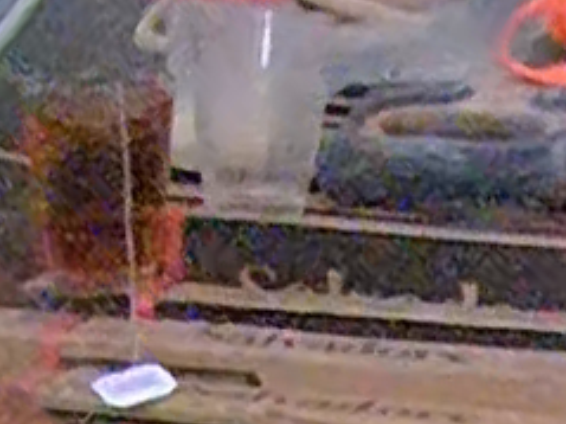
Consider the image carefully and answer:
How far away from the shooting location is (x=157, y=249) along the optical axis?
0.598 metres

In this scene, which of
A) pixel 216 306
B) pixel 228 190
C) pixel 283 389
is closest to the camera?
pixel 283 389

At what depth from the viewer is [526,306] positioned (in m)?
0.533

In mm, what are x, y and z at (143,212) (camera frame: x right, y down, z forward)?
(-61, 0, 586)

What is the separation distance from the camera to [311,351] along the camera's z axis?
0.526 m

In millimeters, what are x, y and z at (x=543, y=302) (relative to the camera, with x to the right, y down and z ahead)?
(105, 36, 532)

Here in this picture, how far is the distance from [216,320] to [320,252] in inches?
2.07

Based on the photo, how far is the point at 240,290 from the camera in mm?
562

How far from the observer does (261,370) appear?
517 millimetres

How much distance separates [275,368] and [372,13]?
28.7cm

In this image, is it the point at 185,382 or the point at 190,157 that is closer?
the point at 185,382

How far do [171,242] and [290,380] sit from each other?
0.116 m

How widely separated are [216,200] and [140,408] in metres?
0.149

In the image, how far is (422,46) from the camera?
773 mm

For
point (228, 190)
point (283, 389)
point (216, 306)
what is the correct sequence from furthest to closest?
point (228, 190) → point (216, 306) → point (283, 389)

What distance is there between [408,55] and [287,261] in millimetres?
245

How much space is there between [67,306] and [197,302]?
0.067 meters

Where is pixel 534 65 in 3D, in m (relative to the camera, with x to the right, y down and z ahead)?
(0.118, -0.069, 0.617)

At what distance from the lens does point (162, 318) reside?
569 millimetres

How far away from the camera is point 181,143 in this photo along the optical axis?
599 millimetres

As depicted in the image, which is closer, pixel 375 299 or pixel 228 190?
pixel 375 299

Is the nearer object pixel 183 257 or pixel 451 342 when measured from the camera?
pixel 451 342

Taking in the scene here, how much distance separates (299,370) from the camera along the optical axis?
517mm
